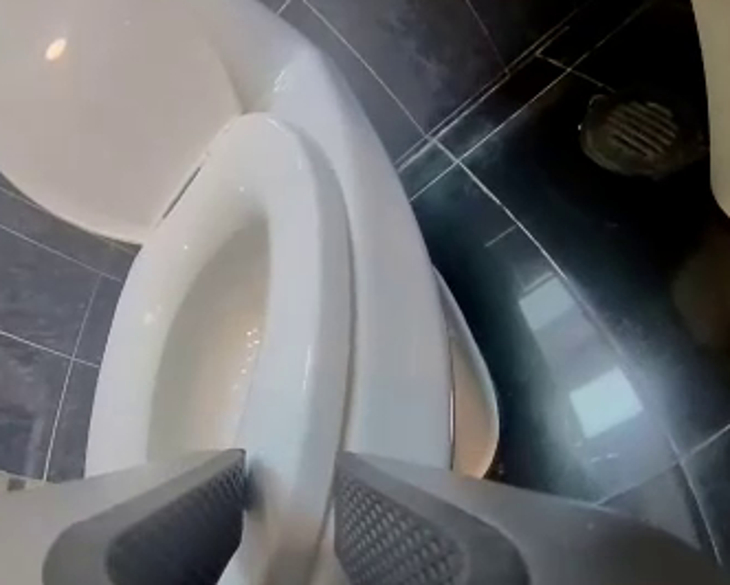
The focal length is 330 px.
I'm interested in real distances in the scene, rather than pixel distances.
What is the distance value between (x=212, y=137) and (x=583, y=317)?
517 mm

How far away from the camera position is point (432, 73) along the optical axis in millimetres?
604

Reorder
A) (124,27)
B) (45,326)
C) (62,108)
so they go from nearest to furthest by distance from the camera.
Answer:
(124,27)
(62,108)
(45,326)

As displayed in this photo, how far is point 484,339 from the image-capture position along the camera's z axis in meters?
0.50

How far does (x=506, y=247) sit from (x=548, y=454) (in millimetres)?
305

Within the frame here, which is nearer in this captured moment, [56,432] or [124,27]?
[124,27]

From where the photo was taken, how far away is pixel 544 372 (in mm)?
430

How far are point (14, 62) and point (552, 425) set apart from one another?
81.9 cm

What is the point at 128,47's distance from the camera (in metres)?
0.25

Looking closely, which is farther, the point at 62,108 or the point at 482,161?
the point at 482,161

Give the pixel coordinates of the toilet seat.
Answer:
(300, 287)

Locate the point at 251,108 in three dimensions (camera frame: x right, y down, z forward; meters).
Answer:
(-0.118, -0.205, 0.323)

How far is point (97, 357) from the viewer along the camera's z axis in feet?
1.69

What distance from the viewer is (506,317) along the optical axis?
1.606 ft

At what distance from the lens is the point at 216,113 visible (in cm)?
31.4

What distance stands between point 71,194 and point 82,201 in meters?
0.02

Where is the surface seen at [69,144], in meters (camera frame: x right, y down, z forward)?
(-0.371, -0.197, 0.298)

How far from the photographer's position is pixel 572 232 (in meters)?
0.47
